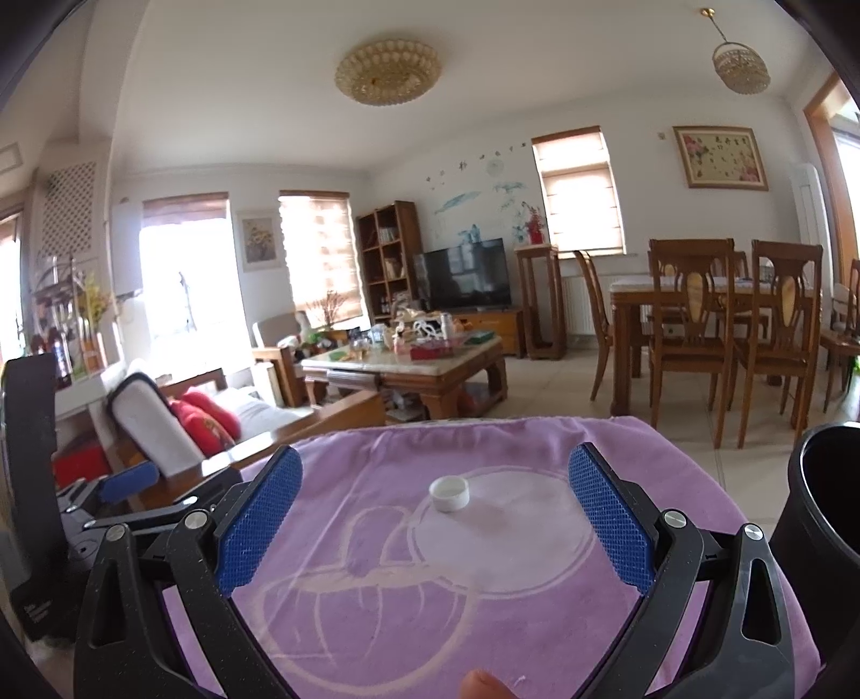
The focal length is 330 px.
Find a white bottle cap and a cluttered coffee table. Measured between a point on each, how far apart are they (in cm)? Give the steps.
White bottle cap: at (450, 493), depth ≈ 27.5 cm
Cluttered coffee table: at (408, 366), depth ≈ 192.2 cm
Offset across the image ≈ 16.5 cm
Depth offset = 192.2 - 27.5 = 164.7 cm
Straight-line distance = √(offset across the image² + depth offset²) = √(16.5² + 164.7²) = 165.5 cm
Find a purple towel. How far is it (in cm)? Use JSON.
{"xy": [483, 619], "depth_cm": 15.0}
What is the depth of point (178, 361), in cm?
252.4
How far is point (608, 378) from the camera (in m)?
2.308
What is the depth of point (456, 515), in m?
0.255
